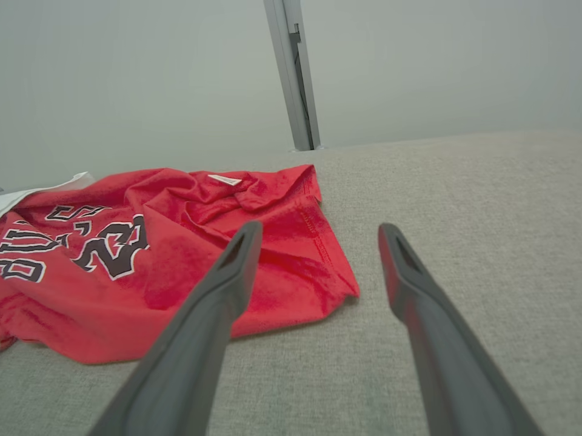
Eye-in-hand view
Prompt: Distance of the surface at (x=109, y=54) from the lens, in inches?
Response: Close to 25.9in.

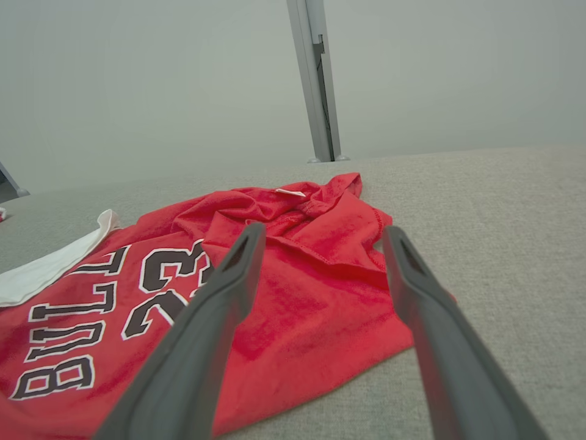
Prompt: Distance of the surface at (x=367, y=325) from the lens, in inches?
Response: Close to 6.9in.

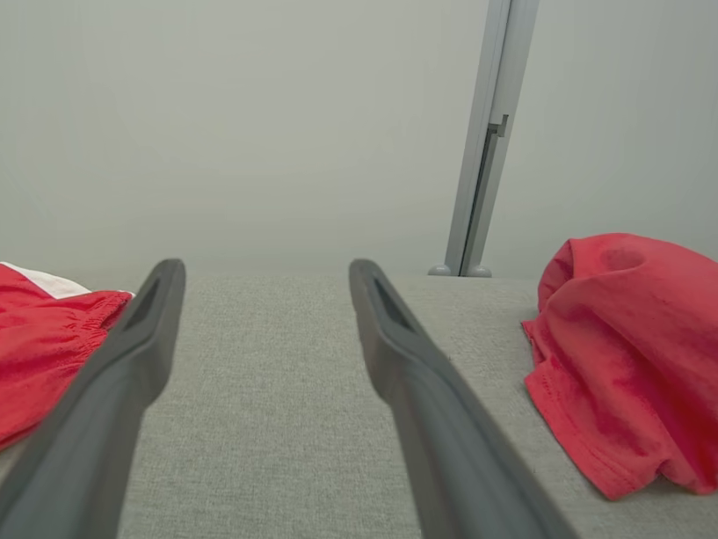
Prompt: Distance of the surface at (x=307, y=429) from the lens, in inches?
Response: Close to 10.6in.

